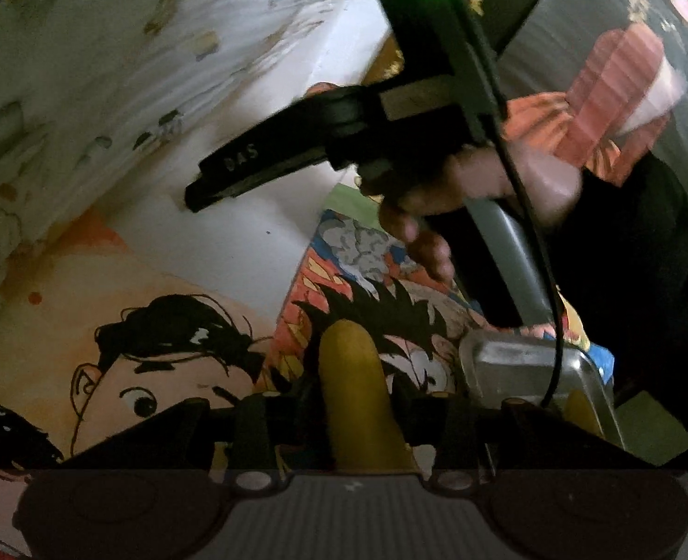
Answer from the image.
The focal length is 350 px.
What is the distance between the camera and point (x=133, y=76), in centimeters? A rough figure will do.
approximately 11 centimeters
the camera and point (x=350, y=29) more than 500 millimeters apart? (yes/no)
no
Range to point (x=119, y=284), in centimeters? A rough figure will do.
approximately 15 centimeters
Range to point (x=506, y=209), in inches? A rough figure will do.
approximately 6 inches
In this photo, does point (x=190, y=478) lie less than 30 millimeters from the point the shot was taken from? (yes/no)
no
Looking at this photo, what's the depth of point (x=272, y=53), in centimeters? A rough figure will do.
approximately 21 centimeters
